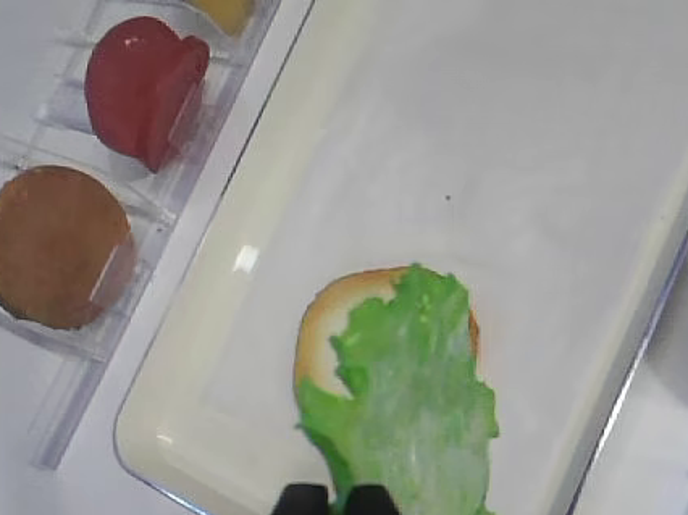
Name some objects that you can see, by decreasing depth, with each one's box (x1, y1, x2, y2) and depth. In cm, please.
1. red tomato slice: [84, 16, 182, 157], 46.0 cm
2. bread slice: [294, 266, 480, 396], 40.4 cm

